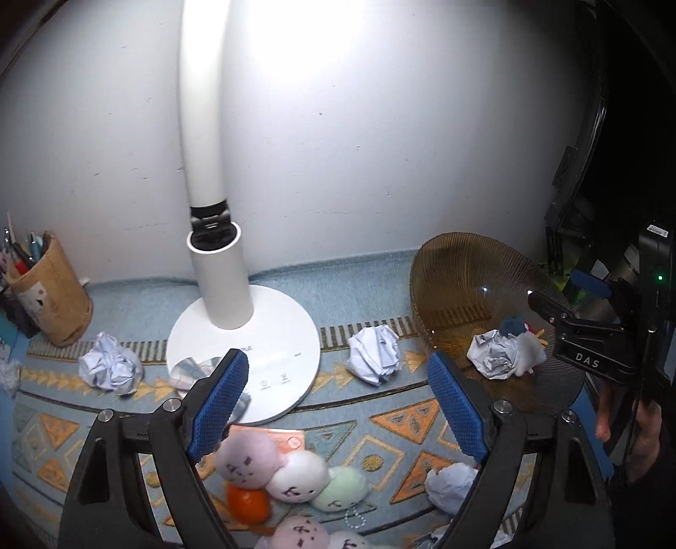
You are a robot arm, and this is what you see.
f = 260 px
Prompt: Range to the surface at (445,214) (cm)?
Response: I'd say 31.2 centimeters.

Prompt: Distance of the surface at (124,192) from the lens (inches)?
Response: Close to 7.4 inches.

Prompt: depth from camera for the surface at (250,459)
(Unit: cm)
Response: Around 12.2 centimeters.

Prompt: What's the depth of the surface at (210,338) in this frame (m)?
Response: Maybe 0.234 meters.

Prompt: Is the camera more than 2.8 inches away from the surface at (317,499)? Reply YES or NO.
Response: YES

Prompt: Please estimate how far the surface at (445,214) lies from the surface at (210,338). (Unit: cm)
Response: I get 31.5 centimeters.

